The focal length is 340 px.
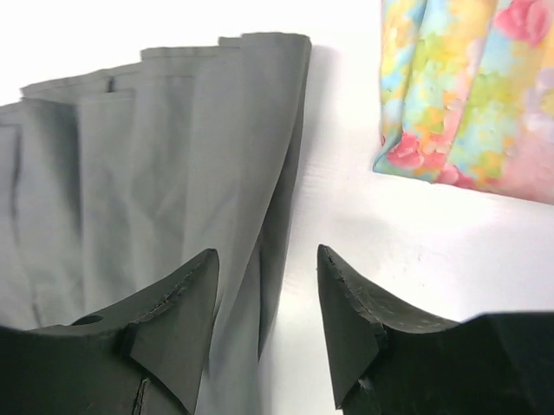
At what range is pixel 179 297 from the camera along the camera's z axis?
0.301 ft

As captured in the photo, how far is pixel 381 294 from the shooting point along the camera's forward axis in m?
0.092

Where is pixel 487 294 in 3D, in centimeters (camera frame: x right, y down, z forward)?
(15.1, 6.2, 24.2)

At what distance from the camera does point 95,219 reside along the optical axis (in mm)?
308

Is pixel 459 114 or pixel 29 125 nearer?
pixel 459 114

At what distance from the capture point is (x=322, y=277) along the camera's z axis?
132 millimetres

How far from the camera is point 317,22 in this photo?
26.0 centimetres

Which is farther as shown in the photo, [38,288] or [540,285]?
[38,288]

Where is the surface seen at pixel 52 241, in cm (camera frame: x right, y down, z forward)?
(-21.1, 3.2, 32.0)

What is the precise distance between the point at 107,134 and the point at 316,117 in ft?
0.605

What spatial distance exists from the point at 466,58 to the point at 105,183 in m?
0.298

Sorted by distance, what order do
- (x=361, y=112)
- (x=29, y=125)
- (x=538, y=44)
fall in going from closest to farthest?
1. (x=538, y=44)
2. (x=361, y=112)
3. (x=29, y=125)

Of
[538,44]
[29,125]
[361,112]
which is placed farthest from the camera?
[29,125]

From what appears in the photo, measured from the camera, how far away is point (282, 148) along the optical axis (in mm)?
249

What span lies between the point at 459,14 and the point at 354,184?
125mm

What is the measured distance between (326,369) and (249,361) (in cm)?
6.5

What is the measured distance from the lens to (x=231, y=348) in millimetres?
280

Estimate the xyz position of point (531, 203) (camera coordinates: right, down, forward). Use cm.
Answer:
(17.3, -0.3, 22.8)

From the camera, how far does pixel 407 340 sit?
0.144 ft

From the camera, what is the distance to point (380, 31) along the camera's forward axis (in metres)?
0.247

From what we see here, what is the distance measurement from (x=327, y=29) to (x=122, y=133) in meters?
0.193

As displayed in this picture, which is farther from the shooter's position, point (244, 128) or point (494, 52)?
point (244, 128)

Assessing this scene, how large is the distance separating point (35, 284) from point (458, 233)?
1.282ft
